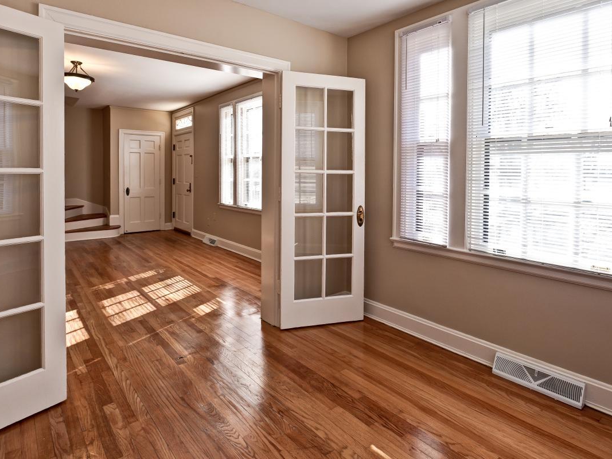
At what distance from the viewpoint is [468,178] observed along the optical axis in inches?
115

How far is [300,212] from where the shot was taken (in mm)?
3468

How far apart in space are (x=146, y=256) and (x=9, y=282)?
445cm

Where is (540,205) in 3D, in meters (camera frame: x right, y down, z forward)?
(1.48, -0.15, 2.54)

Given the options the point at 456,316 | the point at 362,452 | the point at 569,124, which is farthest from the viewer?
the point at 456,316

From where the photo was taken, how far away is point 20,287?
6.87ft

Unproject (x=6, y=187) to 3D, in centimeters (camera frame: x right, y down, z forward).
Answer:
(-152, -21, 202)

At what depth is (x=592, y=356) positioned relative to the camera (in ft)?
7.78

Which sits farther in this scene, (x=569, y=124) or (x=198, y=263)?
(x=198, y=263)

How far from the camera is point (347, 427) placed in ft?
6.86

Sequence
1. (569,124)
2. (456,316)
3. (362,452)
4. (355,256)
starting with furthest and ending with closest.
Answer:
1. (355,256)
2. (456,316)
3. (569,124)
4. (362,452)

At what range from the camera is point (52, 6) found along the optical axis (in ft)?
7.44

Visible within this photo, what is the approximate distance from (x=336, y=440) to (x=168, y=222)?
8272 mm

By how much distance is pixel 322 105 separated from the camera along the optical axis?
345 centimetres

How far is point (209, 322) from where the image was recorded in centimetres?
359

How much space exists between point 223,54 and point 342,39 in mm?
1391

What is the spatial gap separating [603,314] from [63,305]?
3.06 m

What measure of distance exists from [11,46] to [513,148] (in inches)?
116

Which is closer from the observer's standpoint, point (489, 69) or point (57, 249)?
point (57, 249)

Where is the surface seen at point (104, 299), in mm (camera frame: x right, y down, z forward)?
(-2119, 733, 4196)

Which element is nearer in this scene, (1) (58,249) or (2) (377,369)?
(1) (58,249)

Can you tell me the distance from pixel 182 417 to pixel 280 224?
1.69m

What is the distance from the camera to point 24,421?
2.09 m
